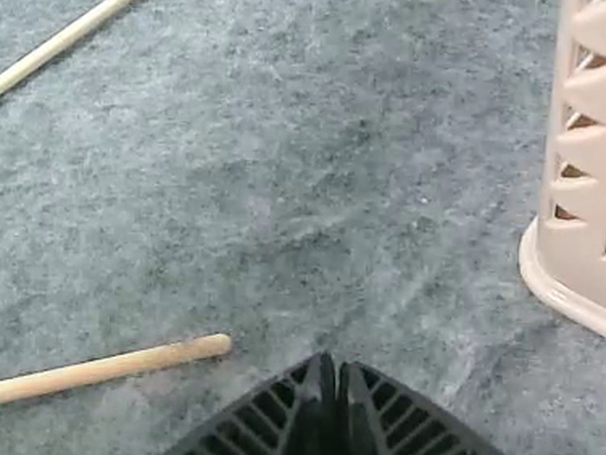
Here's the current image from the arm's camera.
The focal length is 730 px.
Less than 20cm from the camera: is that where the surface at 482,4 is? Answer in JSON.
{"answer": false}
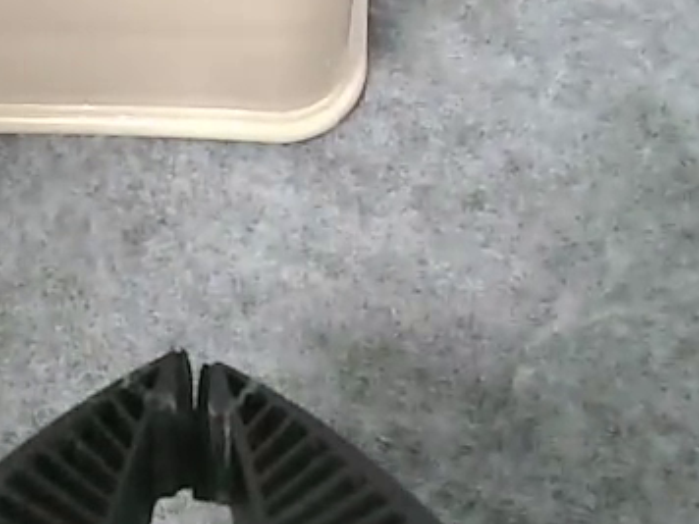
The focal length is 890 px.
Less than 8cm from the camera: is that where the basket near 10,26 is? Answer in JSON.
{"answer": false}
